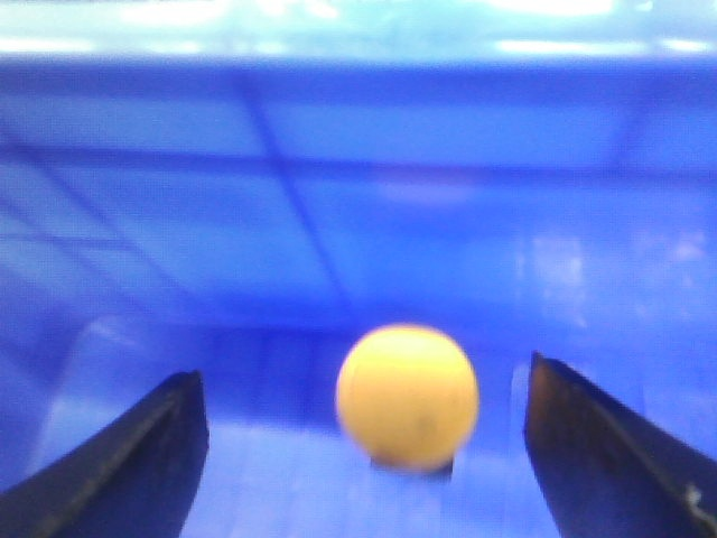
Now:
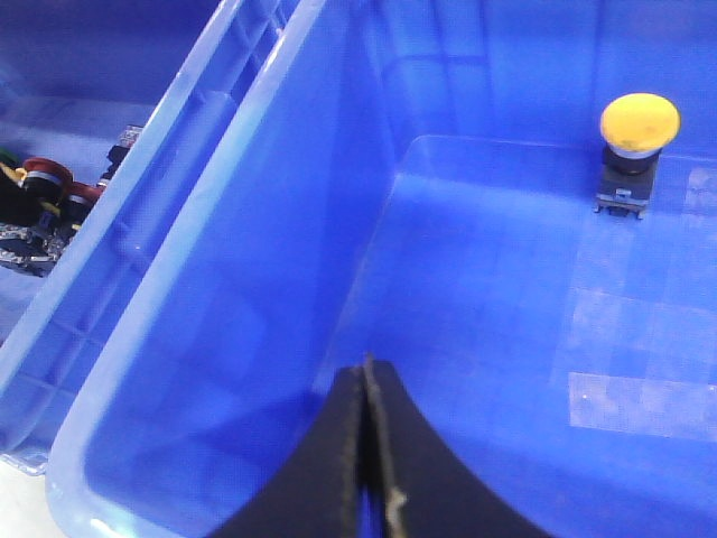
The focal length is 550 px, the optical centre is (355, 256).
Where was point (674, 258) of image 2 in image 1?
out of view
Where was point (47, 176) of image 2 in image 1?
out of view
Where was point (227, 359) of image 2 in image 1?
out of view
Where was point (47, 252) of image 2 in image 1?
out of view
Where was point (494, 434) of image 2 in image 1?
out of view
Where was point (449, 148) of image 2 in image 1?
[144, 341]
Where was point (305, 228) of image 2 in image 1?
out of view
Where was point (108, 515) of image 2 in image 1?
out of view
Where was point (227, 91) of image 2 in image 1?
out of view
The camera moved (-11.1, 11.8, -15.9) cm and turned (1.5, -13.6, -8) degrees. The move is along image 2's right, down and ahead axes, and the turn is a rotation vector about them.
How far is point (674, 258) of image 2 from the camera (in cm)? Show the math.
Match in image 1: out of view, so can't triangulate
Depth ≈ 33.7 cm
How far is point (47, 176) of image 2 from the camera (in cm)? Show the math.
Match in image 1: out of view, so can't triangulate
Depth ≈ 46.8 cm
